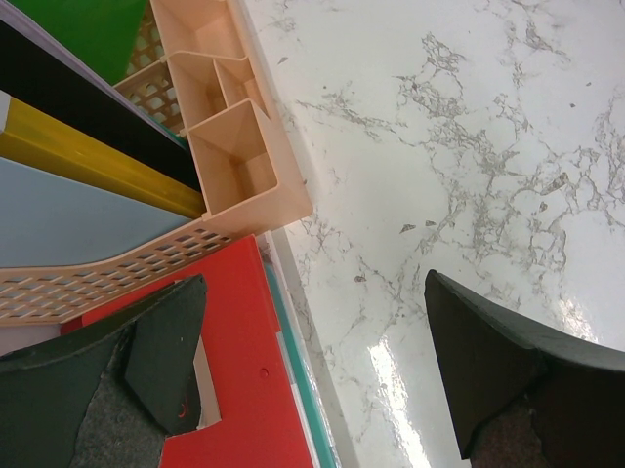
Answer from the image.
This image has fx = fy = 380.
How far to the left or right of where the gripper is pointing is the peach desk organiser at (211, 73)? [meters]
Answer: Left: 0.103 m.
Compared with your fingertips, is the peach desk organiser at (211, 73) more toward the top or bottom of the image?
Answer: Top.
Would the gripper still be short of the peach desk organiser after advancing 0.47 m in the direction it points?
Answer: Nope.
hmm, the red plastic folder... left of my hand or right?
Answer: Left.
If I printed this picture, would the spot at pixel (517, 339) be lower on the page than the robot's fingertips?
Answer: Yep.
